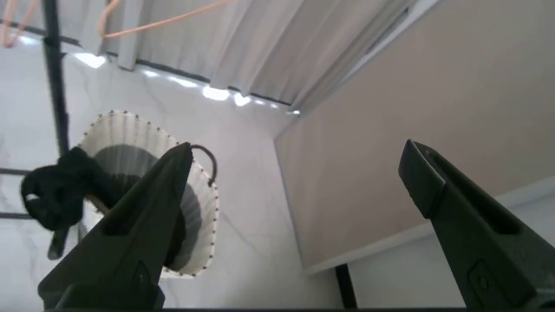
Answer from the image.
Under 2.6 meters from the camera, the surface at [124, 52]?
Yes.
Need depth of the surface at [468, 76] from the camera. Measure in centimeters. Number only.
94.9
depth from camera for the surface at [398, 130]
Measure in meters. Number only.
1.119
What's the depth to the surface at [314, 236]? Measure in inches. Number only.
53.1
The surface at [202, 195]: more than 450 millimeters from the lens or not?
Yes.
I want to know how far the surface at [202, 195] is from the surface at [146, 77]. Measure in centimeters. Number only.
89.7
